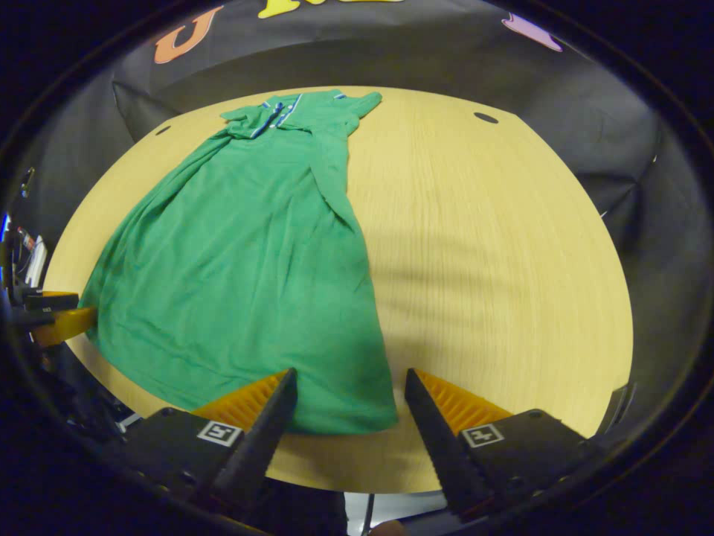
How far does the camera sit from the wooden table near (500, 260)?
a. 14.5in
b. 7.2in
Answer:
b
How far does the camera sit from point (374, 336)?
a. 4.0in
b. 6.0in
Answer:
b
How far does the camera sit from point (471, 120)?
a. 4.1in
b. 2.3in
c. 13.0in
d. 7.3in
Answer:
c
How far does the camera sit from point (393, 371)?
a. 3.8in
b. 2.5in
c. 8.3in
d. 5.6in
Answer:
d
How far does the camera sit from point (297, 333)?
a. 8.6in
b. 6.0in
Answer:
b
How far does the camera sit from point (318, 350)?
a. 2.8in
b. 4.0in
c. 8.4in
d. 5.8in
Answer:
d
